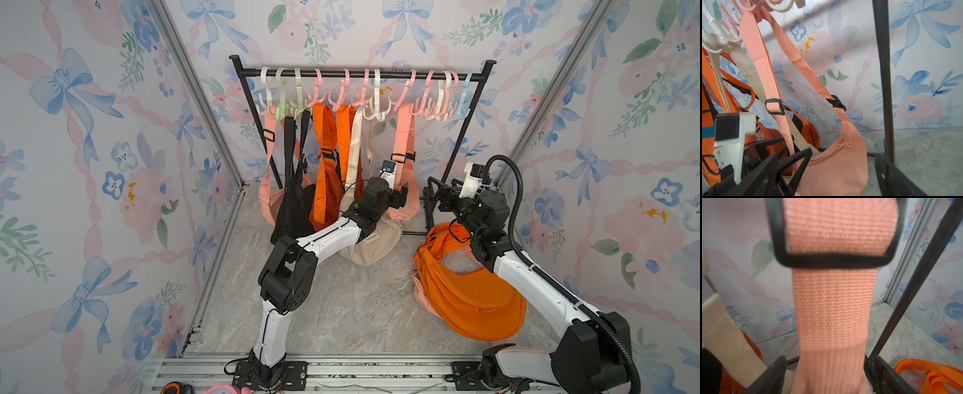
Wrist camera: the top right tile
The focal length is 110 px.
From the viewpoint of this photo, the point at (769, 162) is 8.0 centimeters away.
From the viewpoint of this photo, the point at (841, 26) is 35.2 centimeters away.
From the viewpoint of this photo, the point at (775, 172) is 8.9 centimeters away.
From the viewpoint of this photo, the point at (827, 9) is 33.8 centimeters away.
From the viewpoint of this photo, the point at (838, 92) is 47.4 centimeters away.
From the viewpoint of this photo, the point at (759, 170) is 7.1 centimeters away.
